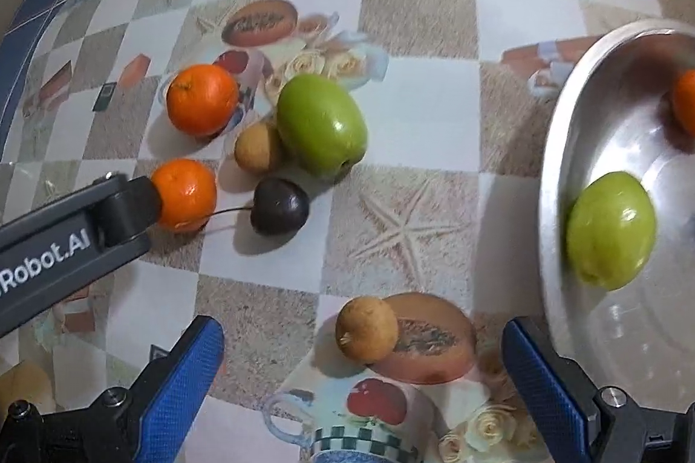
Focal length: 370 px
If the small brown fruit at [366, 327] started tipping sideways toward the green fruit at [611, 222], which side of the small brown fruit at [366, 327], left or right as the camera sees it, would need a brace? -> Right.
Suppose a light puff of air blows the green fruit at [611, 222] slightly toward the camera's right. Do the green fruit at [611, 222] and the small brown fruit at [366, 327] end up closer together or further apart? -> Further apart.
Which way should the wrist camera pan, right or left, to bring the steel plate at [592, 87] to the middle of the image? -> Right.
If the steel plate at [592, 87] were pushed directly away from the centre of the photo, which way would it move in the image, right or left? -> Right.
